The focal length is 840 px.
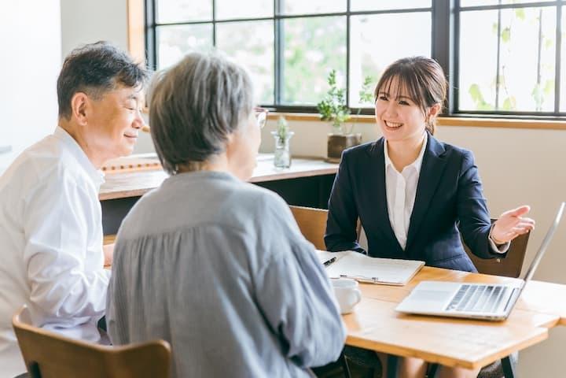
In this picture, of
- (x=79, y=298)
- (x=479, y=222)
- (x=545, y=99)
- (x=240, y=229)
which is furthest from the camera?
(x=545, y=99)

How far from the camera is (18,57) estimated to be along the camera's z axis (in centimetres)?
440

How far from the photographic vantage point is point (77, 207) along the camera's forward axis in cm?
192

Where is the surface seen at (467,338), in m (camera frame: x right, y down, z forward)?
(0.37, 0.30, 1.68)

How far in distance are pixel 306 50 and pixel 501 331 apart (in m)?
3.11

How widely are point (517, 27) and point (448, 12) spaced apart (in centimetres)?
35

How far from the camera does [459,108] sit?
4.00 meters

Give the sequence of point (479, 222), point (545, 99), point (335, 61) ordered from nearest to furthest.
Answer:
point (479, 222) < point (545, 99) < point (335, 61)

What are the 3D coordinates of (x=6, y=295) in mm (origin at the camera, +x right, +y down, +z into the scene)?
(-643, 248, 1951)

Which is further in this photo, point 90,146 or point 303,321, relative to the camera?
point 90,146

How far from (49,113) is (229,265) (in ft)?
11.4

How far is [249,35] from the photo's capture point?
4855 mm

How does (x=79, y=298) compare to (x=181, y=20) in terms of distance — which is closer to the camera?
(x=79, y=298)

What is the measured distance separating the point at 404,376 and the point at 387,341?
64 centimetres

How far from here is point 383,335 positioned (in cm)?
172

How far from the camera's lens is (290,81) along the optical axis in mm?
4723

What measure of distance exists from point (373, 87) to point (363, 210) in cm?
172

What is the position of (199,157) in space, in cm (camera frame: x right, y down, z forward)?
(-15, -6, 149)

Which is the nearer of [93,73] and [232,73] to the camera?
[232,73]

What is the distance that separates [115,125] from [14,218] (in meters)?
0.35

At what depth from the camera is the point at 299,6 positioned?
463cm

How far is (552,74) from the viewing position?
369cm

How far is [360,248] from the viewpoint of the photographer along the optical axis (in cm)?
272
